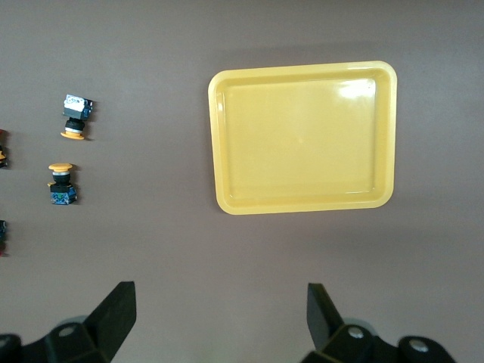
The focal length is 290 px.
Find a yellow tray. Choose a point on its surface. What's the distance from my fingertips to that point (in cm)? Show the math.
Where the fingertips would meet: at (224, 289), depth: about 16.4 cm
Yellow tray: at (303, 134), depth: about 55.5 cm
Forward = object depth - fingertip depth = 55.5 - 16.4 = 39.1 cm
Right of the fingertips: about 12.4 cm
Down from the fingertips: about -15.2 cm
Straight-line distance = sqrt(forward^2 + right^2 + down^2) = sqrt(39.1^2 + 12.4^2 + (-15.2)^2) = 43.7 cm
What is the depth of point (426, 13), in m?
0.510
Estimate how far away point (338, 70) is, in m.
0.514
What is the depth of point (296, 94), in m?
0.543
